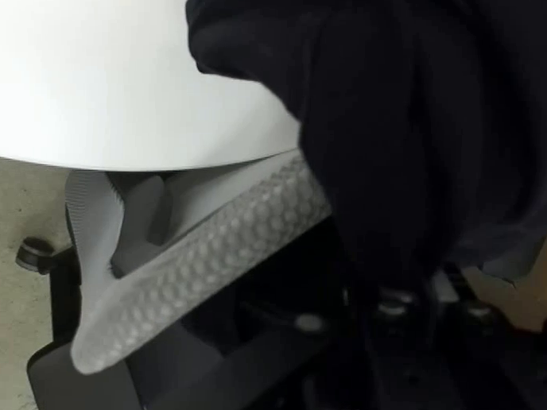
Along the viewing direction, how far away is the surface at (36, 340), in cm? About 121.1 cm.
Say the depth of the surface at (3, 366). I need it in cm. Depth: 120.1 cm.
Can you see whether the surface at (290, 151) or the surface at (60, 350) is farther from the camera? I'd go with the surface at (60, 350).
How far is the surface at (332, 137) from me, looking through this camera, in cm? 13.6 cm.
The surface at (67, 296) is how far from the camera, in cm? The depth is 77.7 cm.
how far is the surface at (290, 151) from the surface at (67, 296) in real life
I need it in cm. They're about 44.1 cm apart.
